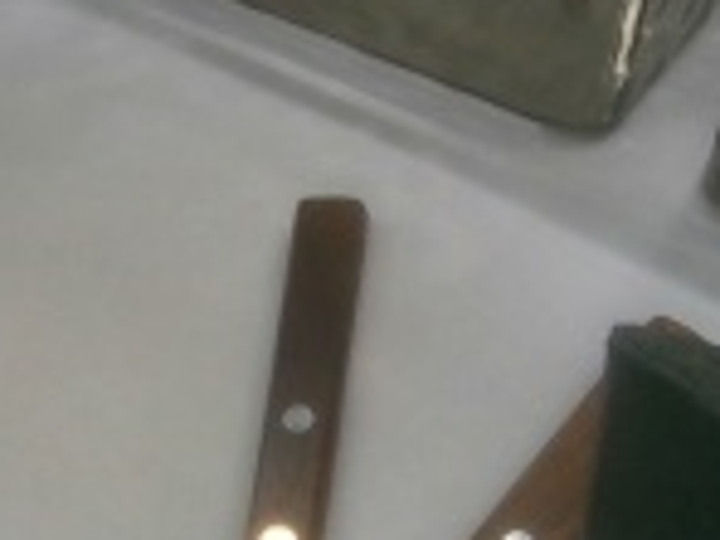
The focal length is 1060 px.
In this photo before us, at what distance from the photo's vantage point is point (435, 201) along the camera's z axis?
0.844 ft

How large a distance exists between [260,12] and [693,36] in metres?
0.114

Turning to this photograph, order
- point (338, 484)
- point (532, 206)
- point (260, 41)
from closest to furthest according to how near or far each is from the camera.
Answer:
1. point (338, 484)
2. point (532, 206)
3. point (260, 41)

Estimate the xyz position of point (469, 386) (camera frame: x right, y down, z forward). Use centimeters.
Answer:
(2.1, 2.4, 22.3)

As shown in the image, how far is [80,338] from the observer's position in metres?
0.229

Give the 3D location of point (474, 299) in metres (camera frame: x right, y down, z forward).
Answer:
(0.024, 0.007, 0.238)

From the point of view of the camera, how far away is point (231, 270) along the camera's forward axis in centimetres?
24.3

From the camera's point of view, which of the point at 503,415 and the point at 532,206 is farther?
the point at 532,206

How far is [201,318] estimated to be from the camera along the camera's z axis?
9.19 inches

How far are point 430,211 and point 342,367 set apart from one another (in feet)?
0.181

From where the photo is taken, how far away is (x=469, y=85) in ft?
0.908

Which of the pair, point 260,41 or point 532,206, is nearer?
point 532,206

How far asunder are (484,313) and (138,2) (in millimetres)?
148

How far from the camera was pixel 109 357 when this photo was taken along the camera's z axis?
226 millimetres

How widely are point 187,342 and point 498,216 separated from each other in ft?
0.257

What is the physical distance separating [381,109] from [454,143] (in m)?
0.022

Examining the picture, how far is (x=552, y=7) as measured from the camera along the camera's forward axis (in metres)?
0.247

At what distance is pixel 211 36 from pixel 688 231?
5.34 inches

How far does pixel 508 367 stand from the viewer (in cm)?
22.6

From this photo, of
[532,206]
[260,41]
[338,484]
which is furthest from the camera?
[260,41]

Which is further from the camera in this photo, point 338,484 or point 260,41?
point 260,41

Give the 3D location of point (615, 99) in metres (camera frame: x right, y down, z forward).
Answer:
(0.057, -0.039, 0.262)

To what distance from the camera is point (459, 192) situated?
259mm
